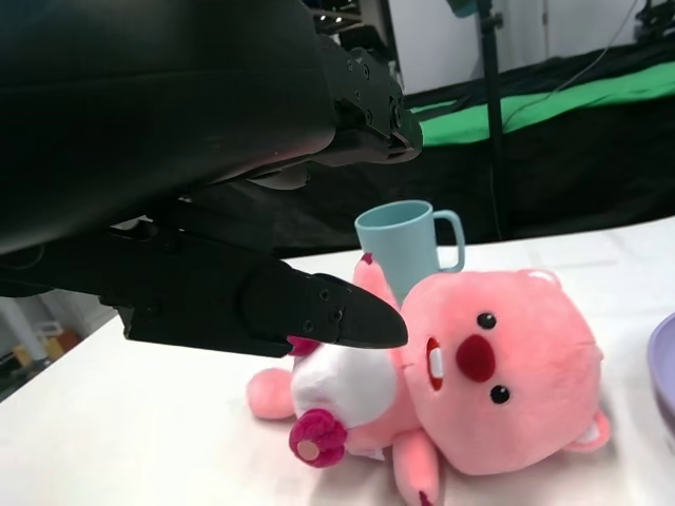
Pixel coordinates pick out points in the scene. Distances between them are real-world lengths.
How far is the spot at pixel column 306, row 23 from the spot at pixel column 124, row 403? I'd say 44.1 cm.
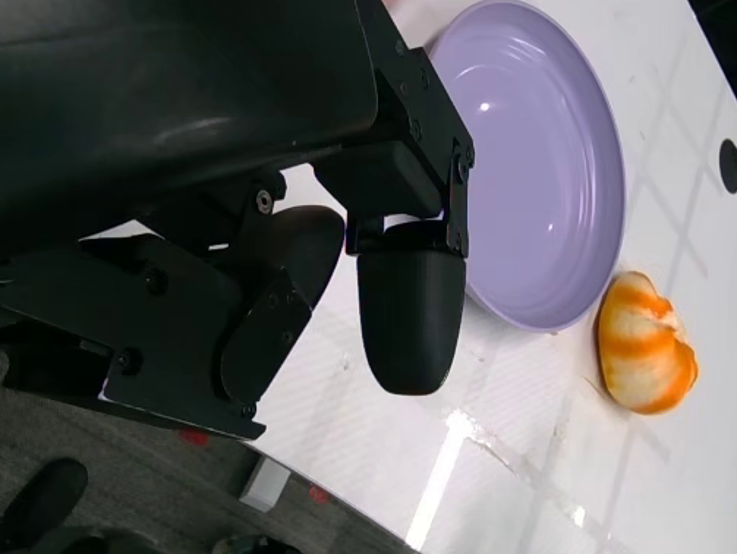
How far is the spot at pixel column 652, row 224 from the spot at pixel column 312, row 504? I'd say 86.2 cm.
